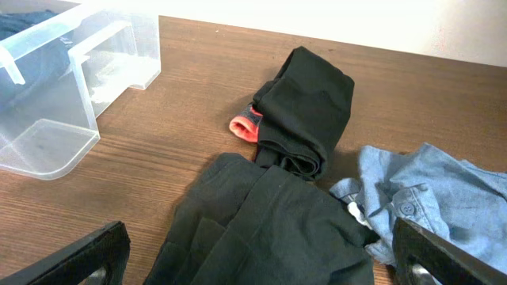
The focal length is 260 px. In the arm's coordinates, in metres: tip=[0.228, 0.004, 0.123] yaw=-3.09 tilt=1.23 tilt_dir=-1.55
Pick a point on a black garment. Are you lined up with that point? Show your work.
Black garment: at (303, 101)
Where the gripper would land if lowered straight down: below the picture
Error right in the picture ~ 0.068 m
Error up in the picture ~ 0.203 m
Picture right, in the arm's axes = (cos(yaw), sin(yaw)) = (cos(-3.09), sin(-3.09)) = (-0.999, -0.052)
Picture up, in the arm's axes = (-sin(yaw), cos(yaw)) = (0.052, -0.999)
Move = error right * picture right + error up * picture up = 0.068 * (-0.999, -0.052) + 0.203 * (0.052, -0.999) = (-0.057, -0.206) m
New position = tip + move = (0.228, 0.004) + (-0.057, -0.206) = (0.171, -0.202) m
Length of the move = sqrt((-0.057)**2 + (-0.206)**2) = 0.214 m
Lined up (within 0.02 m)? 0.214 >= 0.02, so no
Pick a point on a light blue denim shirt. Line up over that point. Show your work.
Light blue denim shirt: at (425, 187)
Where the gripper would land if lowered straight down: below the picture
Error right in the picture ~ 0.146 m
Error up in the picture ~ 0.079 m
Picture right, in the arm's axes = (cos(yaw), sin(yaw)) = (cos(-3.09), sin(-3.09)) = (-0.999, -0.052)
Picture up, in the arm's axes = (-sin(yaw), cos(yaw)) = (0.052, -0.999)
Move = error right * picture right + error up * picture up = 0.146 * (-0.999, -0.052) + 0.079 * (0.052, -0.999) = (-0.142, -0.087) m
New position = tip + move = (0.228, 0.004) + (-0.142, -0.087) = (0.086, -0.083) m
Length of the move = sqrt((-0.142)**2 + (-0.087)**2) = 0.167 m
Lined up already (within 0.02 m)? 0.167 >= 0.02, so no
